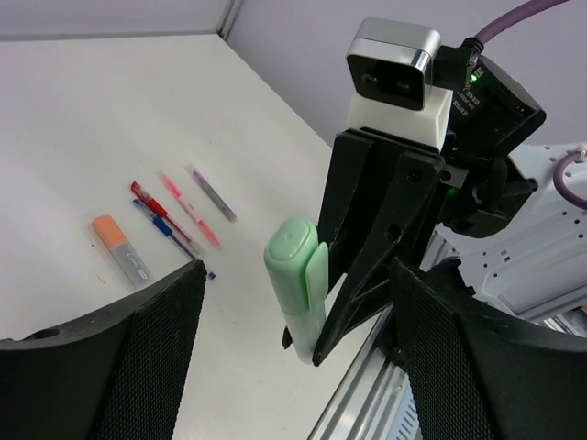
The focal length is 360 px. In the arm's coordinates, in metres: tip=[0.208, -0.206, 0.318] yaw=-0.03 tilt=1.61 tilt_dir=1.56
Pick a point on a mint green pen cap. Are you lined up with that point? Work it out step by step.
Mint green pen cap: pixel (292, 245)
Going straight down, the gripper lands at: (294, 266)
Gap right in the image ~ -0.012 m
Gap up in the image ~ -0.006 m (as if seen from straight overhead; perspective puts the point's pixel above the landing spot)
Image right, in the arm's axes = (cos(yaw), sin(yaw)) = (cos(-0.03), sin(-0.03)) = (1.000, -0.030)
Image up, in the arm's axes = (-sin(yaw), cos(yaw)) = (0.030, 1.000)
Move = gap right * image right + gap up * image up = -0.012 * (1.000, -0.030) + (-0.006) * (0.030, 1.000) = (-0.012, -0.006) m
Goal = tip + move = (0.208, -0.206) + (-0.012, -0.006) = (0.196, -0.212) m
Length of the move = sqrt((-0.012)**2 + (-0.006)**2) = 0.013 m
Lined up (within 0.02 m)? 0.013 < 0.02, so yes
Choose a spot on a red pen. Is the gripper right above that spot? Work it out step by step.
Red pen: pixel (143, 196)
Going straight down, the gripper lands at: (294, 266)
Gap right in the image ~ -0.080 m
Gap up in the image ~ 0.271 m
Image right, in the arm's axes = (cos(yaw), sin(yaw)) = (cos(-0.03), sin(-0.03)) = (1.000, -0.030)
Image up, in the arm's axes = (-sin(yaw), cos(yaw)) = (0.030, 1.000)
Move = gap right * image right + gap up * image up = -0.080 * (1.000, -0.030) + 0.271 * (0.030, 1.000) = (-0.072, 0.273) m
Goal = tip + move = (0.208, -0.206) + (-0.072, 0.273) = (0.136, 0.067) m
Length of the move = sqrt((-0.072)**2 + 0.273**2) = 0.282 m
Lined up (within 0.02 m)? 0.282 >= 0.02, so no
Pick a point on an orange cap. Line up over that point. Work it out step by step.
Orange cap: pixel (105, 225)
Going straight down, the gripper lands at: (294, 266)
Gap right in the image ~ -0.107 m
Gap up in the image ~ 0.201 m
Image right, in the arm's axes = (cos(yaw), sin(yaw)) = (cos(-0.03), sin(-0.03)) = (1.000, -0.030)
Image up, in the arm's axes = (-sin(yaw), cos(yaw)) = (0.030, 1.000)
Move = gap right * image right + gap up * image up = -0.107 * (1.000, -0.030) + 0.201 * (0.030, 1.000) = (-0.101, 0.204) m
Goal = tip + move = (0.208, -0.206) + (-0.101, 0.204) = (0.107, -0.002) m
Length of the move = sqrt((-0.101)**2 + 0.204**2) = 0.228 m
Lined up already (within 0.02 m)? 0.228 >= 0.02, so no
